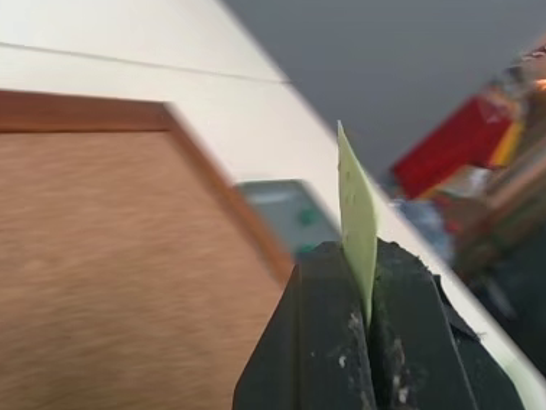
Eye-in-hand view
Taking depth into account, what's the distance between the surface at (286, 324) and the surface at (162, 251)? Answer in a sentence.
The surface at (286, 324) and the surface at (162, 251) are 14.6 centimeters apart.
I need to know: is the surface at (257, 393) over 10 centimeters from the camera? (yes/no)
no
Could you work out the distance between the surface at (257, 393) and the surface at (26, 240)? Answer in a sentence.
Taking depth into account, the surface at (257, 393) and the surface at (26, 240) are 12.5 centimeters apart.
